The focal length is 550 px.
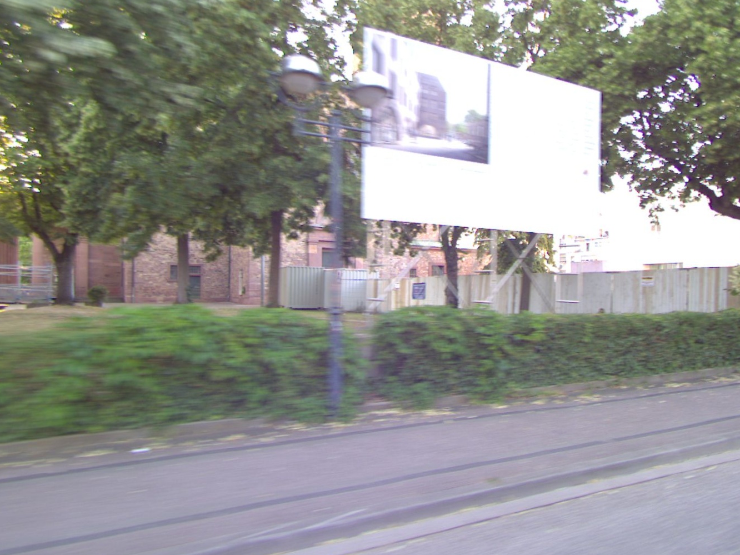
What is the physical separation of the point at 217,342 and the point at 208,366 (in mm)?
251

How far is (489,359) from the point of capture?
7.16 metres

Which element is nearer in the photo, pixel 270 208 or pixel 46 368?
pixel 46 368

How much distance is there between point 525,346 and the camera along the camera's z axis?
24.6ft

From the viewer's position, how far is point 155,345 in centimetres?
522

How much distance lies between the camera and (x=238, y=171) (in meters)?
13.7

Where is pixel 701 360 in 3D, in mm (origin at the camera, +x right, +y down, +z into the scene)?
(5917, 1426, 9465)

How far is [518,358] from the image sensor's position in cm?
751

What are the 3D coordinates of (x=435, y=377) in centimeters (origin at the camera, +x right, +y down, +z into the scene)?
(83, 121, 687)

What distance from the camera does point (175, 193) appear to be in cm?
1283

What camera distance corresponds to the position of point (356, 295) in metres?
33.2

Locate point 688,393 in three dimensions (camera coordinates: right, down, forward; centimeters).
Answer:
(436, 152, 725)

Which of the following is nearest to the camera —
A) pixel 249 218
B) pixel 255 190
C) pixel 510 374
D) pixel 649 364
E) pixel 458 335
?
pixel 458 335

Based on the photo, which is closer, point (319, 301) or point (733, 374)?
point (733, 374)

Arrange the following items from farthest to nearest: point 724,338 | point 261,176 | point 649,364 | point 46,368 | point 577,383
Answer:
point 261,176 > point 724,338 > point 649,364 > point 577,383 > point 46,368

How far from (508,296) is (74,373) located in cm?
1908

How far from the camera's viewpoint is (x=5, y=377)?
487cm

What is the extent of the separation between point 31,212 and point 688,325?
121ft

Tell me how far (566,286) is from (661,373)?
431 inches

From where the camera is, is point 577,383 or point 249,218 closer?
point 577,383

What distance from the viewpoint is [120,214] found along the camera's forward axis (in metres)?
12.3

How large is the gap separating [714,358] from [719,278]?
6.52 meters

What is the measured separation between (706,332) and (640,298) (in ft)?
25.7
